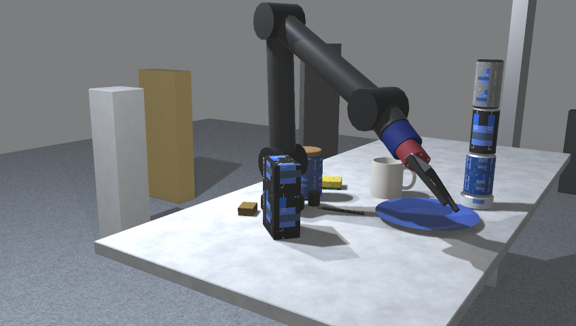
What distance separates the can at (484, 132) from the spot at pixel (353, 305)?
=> 2.2 ft
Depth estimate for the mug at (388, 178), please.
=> 4.8 ft
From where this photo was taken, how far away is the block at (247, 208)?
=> 4.3 ft
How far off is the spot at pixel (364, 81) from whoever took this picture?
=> 3.6 ft
